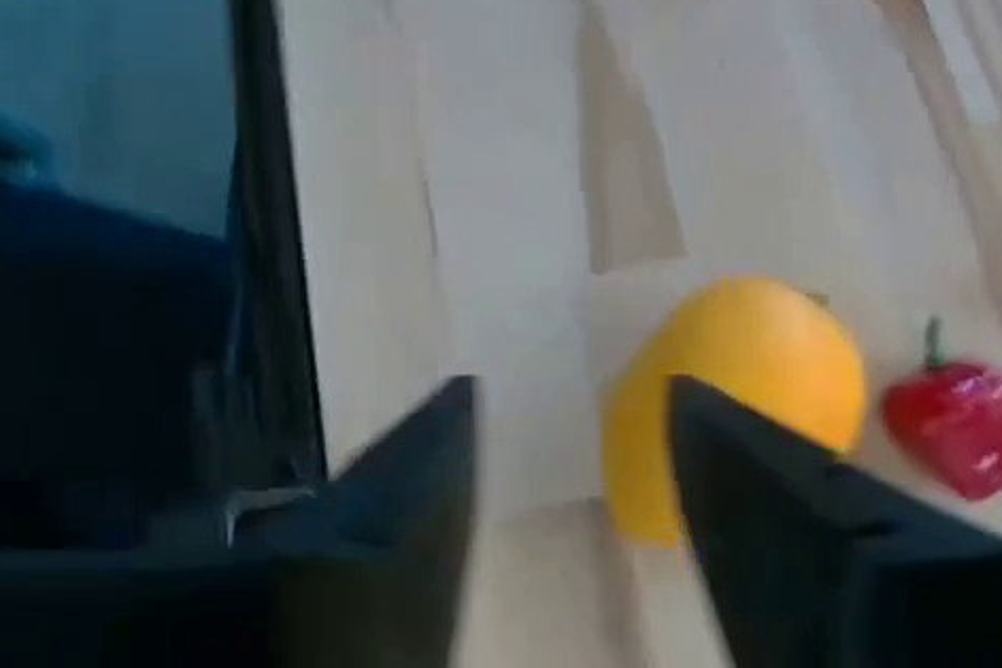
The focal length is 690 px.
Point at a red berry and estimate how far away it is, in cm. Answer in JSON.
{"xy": [954, 426], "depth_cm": 17.8}
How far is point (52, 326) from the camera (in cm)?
27.3
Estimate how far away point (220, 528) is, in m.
0.19
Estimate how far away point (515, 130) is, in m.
0.24
